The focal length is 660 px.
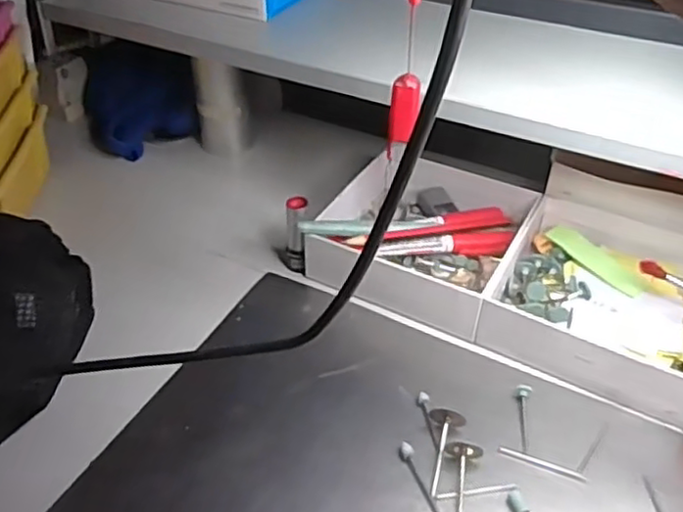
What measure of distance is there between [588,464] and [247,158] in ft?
1.309

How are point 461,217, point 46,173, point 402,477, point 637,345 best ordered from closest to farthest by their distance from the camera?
1. point 402,477
2. point 637,345
3. point 461,217
4. point 46,173

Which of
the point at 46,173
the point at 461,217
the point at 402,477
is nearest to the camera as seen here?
the point at 402,477

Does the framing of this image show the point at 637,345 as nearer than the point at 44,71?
Yes

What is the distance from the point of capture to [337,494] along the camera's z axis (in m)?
0.360

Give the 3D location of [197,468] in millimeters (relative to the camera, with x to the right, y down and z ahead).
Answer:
(-80, 117, 371)

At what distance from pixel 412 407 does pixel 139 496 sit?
0.523 ft

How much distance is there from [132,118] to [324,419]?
1.197 feet

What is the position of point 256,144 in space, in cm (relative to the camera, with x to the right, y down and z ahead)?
(-8.2, -10.7, 62.8)

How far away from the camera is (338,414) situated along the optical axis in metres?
0.399

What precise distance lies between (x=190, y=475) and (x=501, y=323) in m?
0.207

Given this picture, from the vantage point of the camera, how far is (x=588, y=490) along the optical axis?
0.361 m

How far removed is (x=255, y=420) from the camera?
1.301 feet

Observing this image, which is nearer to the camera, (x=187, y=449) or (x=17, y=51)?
(x=187, y=449)

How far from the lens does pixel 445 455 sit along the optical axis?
0.371 meters

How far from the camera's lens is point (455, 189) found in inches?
20.97

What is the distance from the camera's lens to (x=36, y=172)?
558mm

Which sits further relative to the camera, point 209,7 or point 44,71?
point 44,71

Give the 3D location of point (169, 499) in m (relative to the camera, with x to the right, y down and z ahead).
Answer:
(-0.092, 0.129, 0.357)

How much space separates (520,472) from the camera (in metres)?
0.365

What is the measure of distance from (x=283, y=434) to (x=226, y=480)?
41 millimetres

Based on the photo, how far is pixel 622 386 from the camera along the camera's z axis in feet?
1.294

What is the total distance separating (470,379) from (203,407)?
6.44 inches
